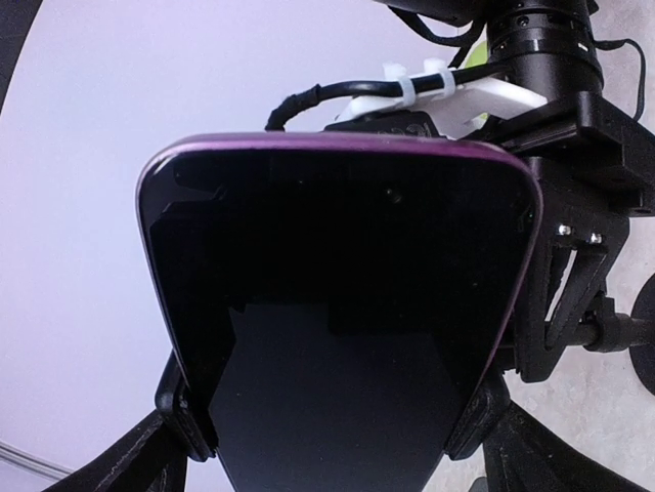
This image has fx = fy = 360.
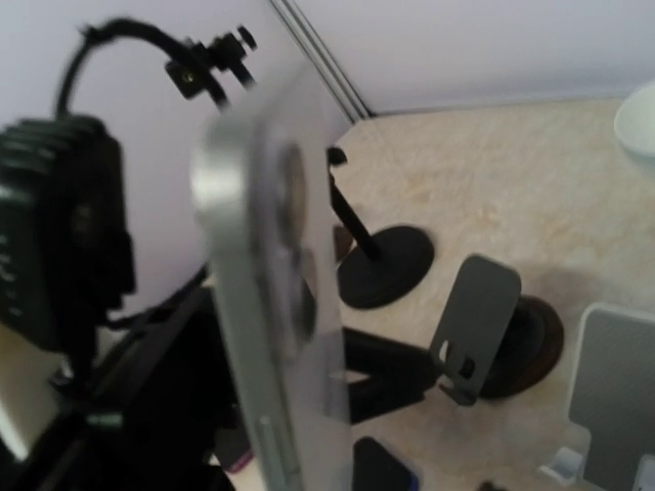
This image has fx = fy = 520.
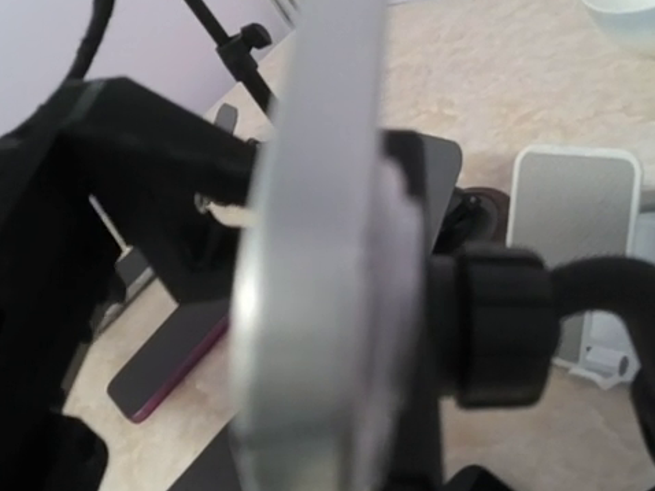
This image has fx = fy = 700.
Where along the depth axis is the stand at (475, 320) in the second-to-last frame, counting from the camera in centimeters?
36.2 cm.

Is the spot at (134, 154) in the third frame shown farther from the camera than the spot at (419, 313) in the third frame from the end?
Yes.

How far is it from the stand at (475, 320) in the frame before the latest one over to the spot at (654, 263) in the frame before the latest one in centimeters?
14.5 cm.

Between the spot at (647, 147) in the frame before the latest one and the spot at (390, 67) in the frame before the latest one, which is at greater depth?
The spot at (390, 67) in the frame before the latest one.

